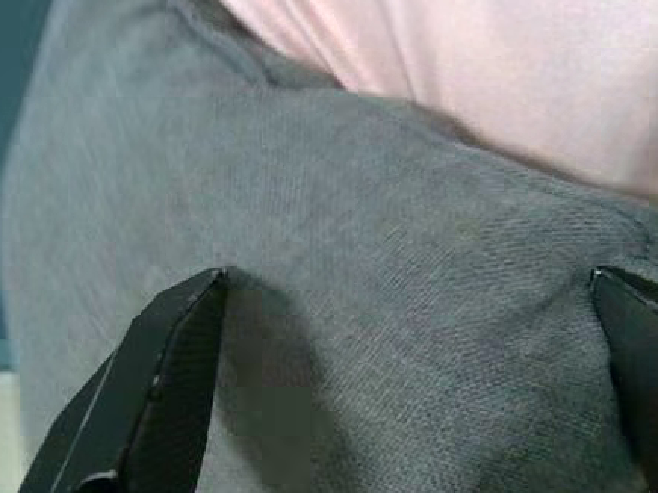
### Report the depth value at the grey pillow @ x=374, y=386. No need to be exact. Answer in a sentence.
It's roughly 10 cm from the lens.

### Report the depth value at the surface at x=381, y=401. No need to be exact. Answer in a sentence.
It's roughly 10 cm from the lens.

### Report the depth value at the surface at x=502, y=304. No need to be exact. Answer in a sentence.
It's roughly 10 cm from the lens.

### Report the depth value at the surface at x=344, y=380. No need to be exact. Answer in a sentence.
It's roughly 10 cm from the lens.

### Report the depth value at the surface at x=220, y=218. No need to be exact. Answer in a sentence.
It's roughly 13 cm from the lens.

### Report the depth value at the surface at x=443, y=105. No need to be exact. Answer in a sentence.
It's roughly 14 cm from the lens.

### how far away is the surface at x=329, y=260 from the camera in this shot
No need to be exact. Tell me briefly.
11 cm or so.

### Give me the direct distance from the surface at x=220, y=218 to the grey pillow @ x=374, y=386. No need to be exact. Answer in a sentence.
It comes to 5 cm.

